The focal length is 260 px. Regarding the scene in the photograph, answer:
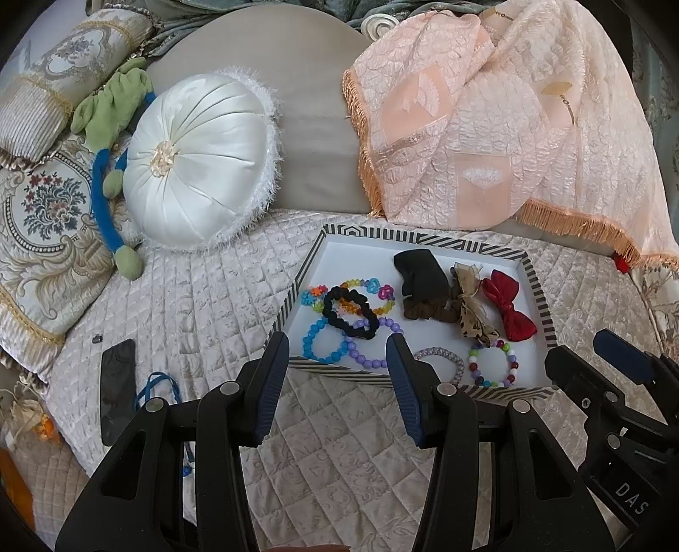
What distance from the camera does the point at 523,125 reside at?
307mm

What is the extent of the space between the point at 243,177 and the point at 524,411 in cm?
44.7

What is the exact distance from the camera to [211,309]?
34.8 cm

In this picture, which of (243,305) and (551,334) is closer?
(551,334)

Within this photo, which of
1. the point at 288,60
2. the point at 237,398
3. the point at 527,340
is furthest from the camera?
the point at 288,60

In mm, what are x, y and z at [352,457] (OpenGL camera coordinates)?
(15, -166, -202)

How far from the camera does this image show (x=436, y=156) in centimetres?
39.4

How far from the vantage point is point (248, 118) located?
1.221ft

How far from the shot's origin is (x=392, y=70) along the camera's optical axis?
0.353 m

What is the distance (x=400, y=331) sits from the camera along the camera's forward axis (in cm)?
29.6

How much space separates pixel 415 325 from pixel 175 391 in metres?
0.294

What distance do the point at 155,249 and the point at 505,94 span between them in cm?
77.2

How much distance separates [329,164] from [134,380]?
0.505 metres

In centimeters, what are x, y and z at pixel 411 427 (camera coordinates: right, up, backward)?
(2.4, -4.8, -7.2)

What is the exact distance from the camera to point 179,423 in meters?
0.062

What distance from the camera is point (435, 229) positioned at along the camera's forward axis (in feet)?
1.498

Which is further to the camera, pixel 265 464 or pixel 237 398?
pixel 265 464

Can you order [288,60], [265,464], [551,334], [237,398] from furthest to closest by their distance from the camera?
[288,60], [551,334], [265,464], [237,398]

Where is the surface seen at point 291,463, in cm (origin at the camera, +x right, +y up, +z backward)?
(-4.2, -17.3, -19.9)

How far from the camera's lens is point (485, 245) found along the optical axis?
1.154 feet

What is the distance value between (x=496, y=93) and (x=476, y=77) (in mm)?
52

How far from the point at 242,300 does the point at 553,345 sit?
41.5cm

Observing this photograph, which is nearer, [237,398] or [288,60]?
[237,398]
